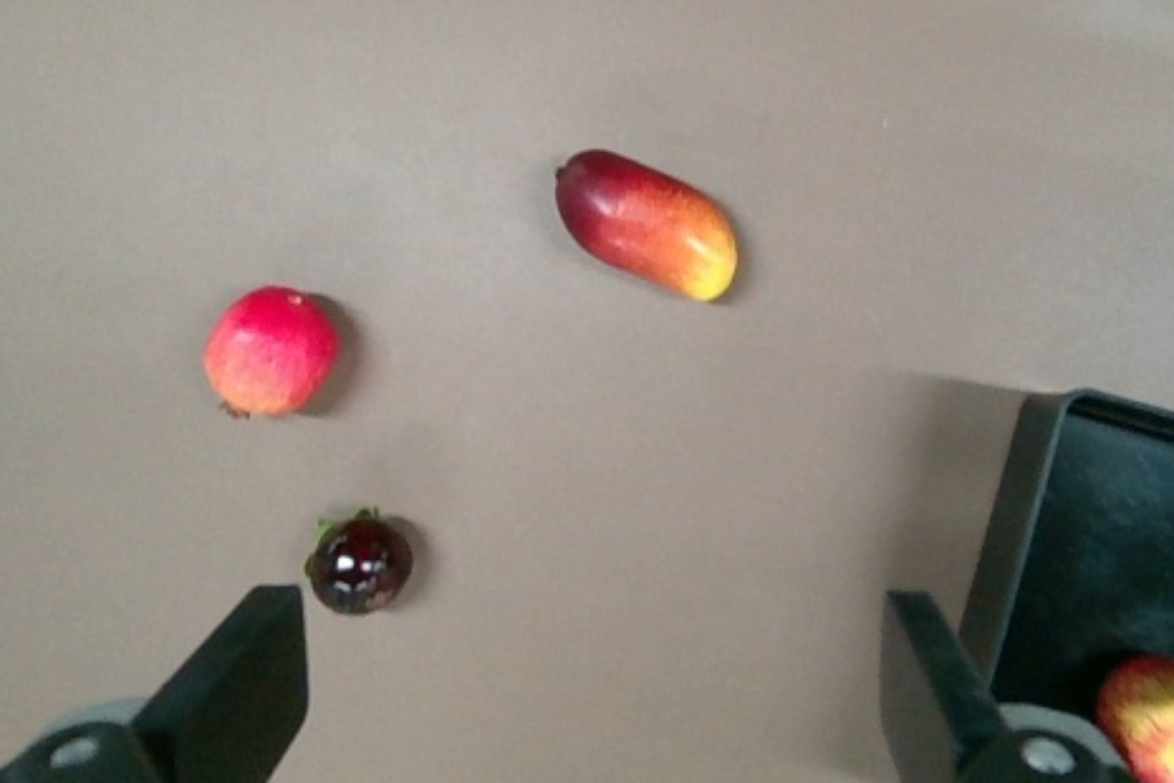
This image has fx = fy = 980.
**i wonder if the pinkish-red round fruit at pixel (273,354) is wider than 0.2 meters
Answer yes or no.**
No.

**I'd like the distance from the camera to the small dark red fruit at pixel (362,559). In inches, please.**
Depth: 23.3 inches.

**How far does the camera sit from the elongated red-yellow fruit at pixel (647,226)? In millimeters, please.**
Approximately 569 millimeters.

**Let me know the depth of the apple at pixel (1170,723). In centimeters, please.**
It's about 51.6 centimeters away.

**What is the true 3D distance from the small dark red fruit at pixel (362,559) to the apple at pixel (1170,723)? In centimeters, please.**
Looks like 46.3 centimeters.

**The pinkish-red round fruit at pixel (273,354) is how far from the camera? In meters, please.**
Somewhere near 0.582 meters.

